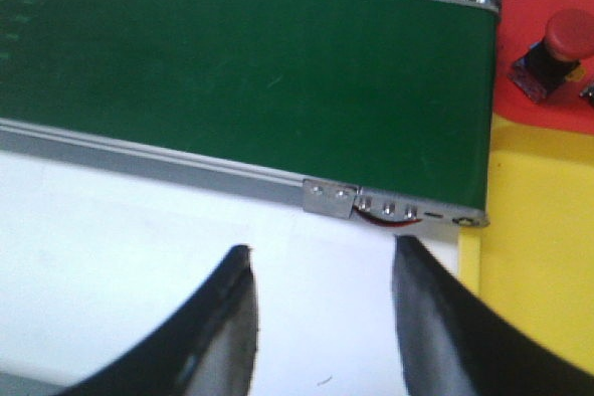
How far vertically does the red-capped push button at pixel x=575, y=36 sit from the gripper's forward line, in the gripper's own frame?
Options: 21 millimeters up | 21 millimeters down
21 millimeters up
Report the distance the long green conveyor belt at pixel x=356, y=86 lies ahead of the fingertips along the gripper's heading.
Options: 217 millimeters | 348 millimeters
217 millimeters
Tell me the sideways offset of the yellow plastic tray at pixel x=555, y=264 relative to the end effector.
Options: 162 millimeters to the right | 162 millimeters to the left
162 millimeters to the right
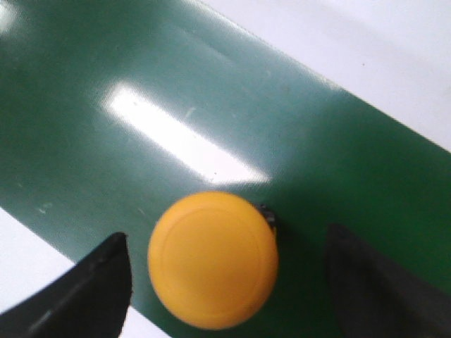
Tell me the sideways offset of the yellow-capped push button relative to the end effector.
6 millimeters to the left.
